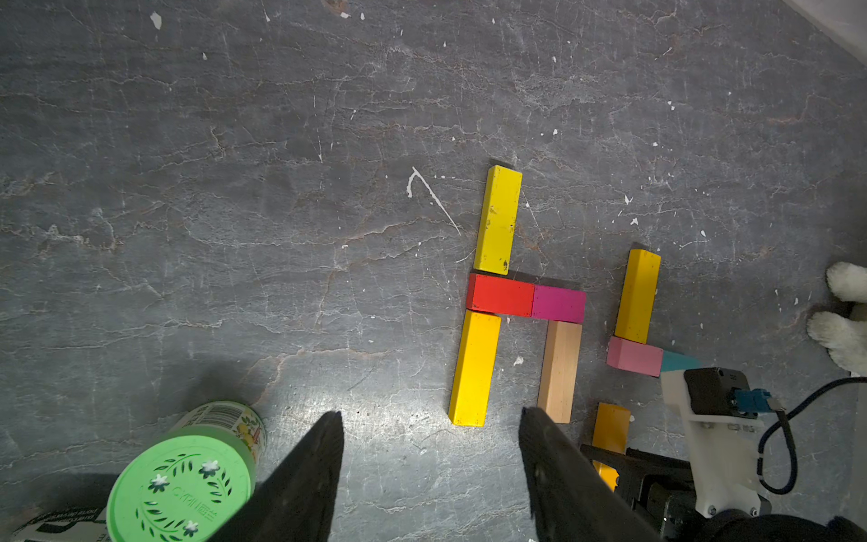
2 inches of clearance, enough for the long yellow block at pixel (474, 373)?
Yes.
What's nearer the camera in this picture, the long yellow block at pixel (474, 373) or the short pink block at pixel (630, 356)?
The nearer one is the long yellow block.
